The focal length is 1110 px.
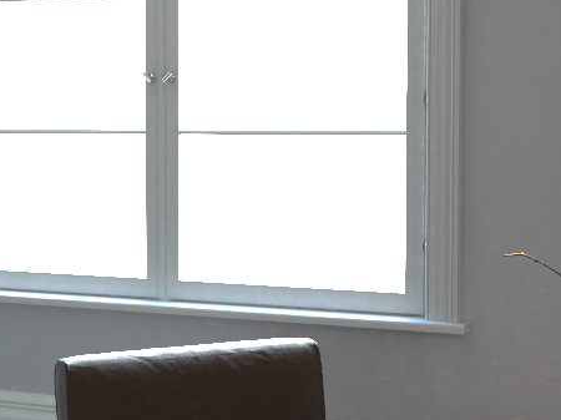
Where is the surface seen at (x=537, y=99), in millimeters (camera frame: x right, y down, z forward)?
(899, -388, 3792)

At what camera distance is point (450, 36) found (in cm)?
390

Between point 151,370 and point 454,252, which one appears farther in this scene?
point 454,252

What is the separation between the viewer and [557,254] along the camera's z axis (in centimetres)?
379

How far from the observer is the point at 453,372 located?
399 cm

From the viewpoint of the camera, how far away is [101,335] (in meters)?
4.67

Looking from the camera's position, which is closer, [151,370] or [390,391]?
[151,370]

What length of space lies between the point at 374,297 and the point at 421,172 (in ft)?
1.67

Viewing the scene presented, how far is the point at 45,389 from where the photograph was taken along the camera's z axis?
4.81 metres

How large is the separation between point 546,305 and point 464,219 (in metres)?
0.42

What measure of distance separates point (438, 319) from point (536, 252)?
44 cm

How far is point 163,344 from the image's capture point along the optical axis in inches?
179

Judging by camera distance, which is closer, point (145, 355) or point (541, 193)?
point (145, 355)

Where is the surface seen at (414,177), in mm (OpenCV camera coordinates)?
(495, -120, 4054)

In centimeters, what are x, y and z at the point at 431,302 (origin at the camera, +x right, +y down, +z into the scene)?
(55, 34, 400)

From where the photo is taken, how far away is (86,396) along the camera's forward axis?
10.6 ft

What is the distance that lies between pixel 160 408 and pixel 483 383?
4.14 ft

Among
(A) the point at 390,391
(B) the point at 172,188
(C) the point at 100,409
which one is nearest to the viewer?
(C) the point at 100,409

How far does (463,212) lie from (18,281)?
2027 millimetres

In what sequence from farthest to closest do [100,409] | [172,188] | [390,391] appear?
[172,188] → [390,391] → [100,409]

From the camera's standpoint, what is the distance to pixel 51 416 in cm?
477

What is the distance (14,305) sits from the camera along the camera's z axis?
4861 mm

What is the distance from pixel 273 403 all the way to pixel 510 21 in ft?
5.10
